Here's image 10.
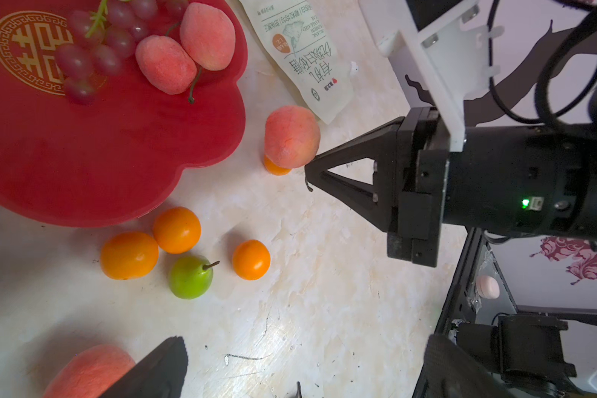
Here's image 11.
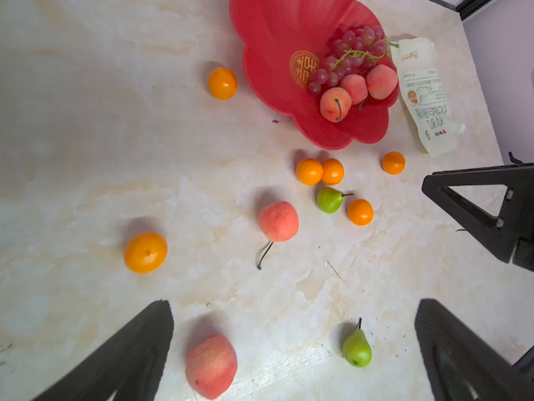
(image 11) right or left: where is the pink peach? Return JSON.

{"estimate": "right"}

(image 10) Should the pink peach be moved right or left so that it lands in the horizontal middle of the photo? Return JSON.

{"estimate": "right"}

